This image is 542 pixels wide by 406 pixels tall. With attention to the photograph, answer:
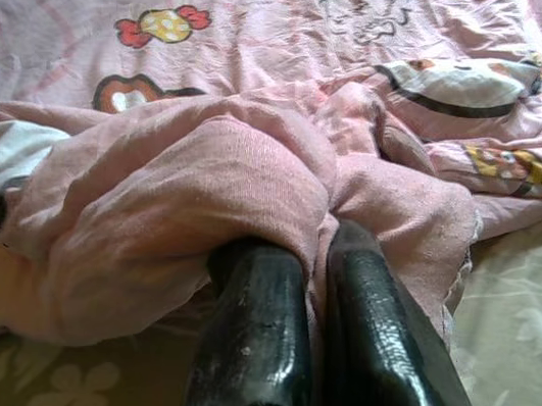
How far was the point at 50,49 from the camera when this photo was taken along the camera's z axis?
0.463m

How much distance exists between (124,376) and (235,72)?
12.93 inches

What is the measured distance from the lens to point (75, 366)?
0.300 m

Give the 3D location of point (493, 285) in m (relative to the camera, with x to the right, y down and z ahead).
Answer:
(0.196, 0.072, 0.347)

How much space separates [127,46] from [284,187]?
482 millimetres

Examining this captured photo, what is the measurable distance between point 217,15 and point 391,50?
0.749 ft

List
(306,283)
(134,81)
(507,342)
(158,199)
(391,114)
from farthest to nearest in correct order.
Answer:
(134,81)
(391,114)
(507,342)
(158,199)
(306,283)

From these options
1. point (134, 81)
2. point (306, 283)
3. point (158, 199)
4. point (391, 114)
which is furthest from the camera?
point (134, 81)

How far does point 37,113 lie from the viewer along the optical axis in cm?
35.5

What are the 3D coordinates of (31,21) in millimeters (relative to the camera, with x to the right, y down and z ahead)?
(-265, -201, 468)

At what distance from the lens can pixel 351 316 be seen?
0.061m

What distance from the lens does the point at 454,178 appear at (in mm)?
361

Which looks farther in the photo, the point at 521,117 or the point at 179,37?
the point at 179,37

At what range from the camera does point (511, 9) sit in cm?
54.8

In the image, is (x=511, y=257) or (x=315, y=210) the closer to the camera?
(x=315, y=210)

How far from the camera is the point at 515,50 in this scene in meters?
0.482

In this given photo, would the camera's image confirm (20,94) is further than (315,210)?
Yes

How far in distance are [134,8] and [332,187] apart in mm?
513

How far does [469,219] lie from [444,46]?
1.557 feet

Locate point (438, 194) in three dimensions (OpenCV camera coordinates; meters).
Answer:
(0.052, -0.003, 0.124)

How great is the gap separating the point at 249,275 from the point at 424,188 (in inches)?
3.23

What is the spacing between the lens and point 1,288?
0.279 meters

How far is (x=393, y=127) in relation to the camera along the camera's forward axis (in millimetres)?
357
